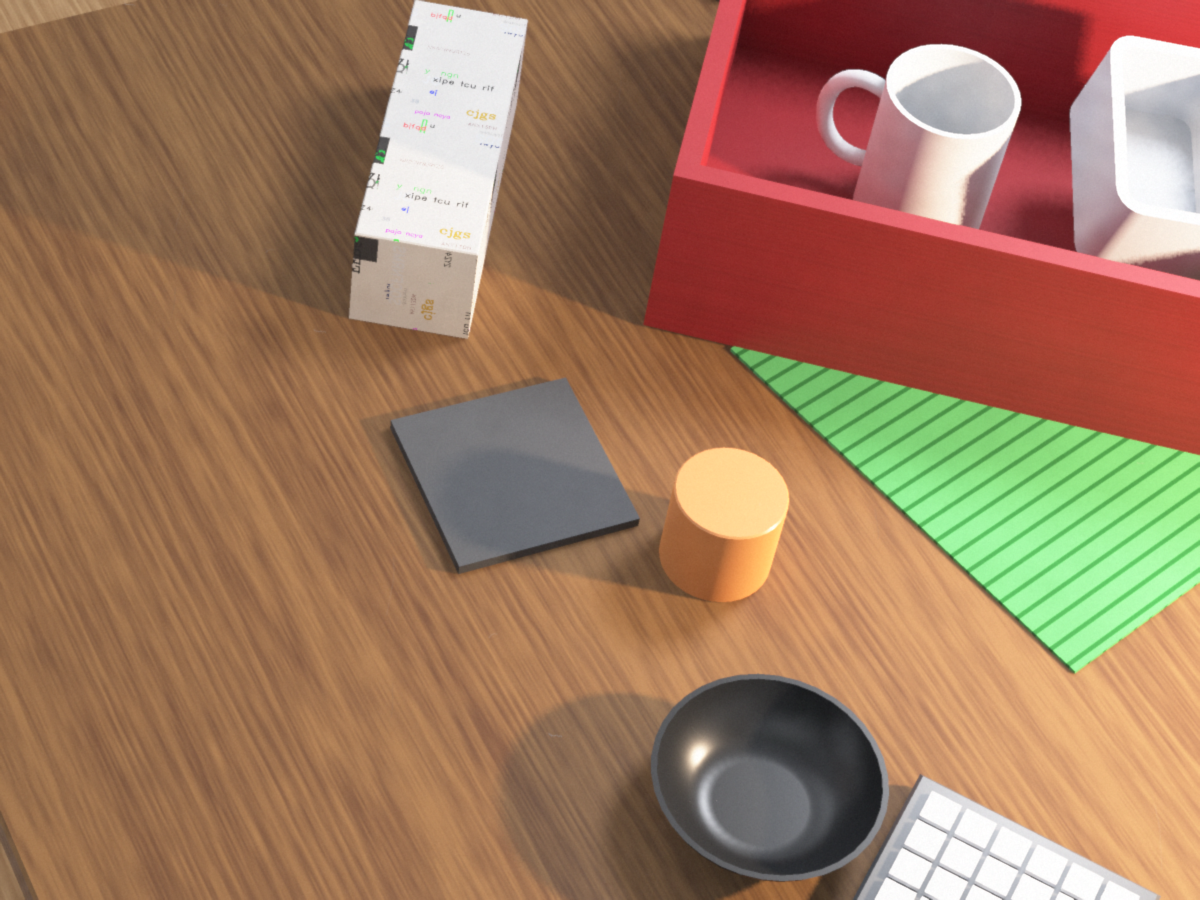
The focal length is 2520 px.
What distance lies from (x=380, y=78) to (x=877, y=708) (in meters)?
0.518

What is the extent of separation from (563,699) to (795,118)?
0.459 meters

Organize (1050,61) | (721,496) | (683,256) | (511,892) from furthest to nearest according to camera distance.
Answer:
(1050,61) > (683,256) > (721,496) > (511,892)

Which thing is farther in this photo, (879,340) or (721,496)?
(879,340)

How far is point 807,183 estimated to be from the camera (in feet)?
5.004

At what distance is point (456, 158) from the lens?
1.411 m

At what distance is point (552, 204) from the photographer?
58.87 inches

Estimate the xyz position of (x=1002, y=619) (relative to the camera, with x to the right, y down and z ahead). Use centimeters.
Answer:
(21.4, 9.0, 134.1)

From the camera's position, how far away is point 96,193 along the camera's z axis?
1.456 m

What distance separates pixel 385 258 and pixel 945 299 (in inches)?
12.06

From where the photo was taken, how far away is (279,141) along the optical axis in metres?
1.500

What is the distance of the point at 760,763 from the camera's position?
126.1 centimetres

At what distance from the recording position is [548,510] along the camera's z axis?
134.1 cm

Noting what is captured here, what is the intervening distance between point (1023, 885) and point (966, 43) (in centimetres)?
57.1

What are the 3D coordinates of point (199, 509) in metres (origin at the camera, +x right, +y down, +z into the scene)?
(-0.210, 0.031, 1.322)

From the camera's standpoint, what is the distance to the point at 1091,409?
55.85 inches

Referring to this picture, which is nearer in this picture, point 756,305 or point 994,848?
point 994,848
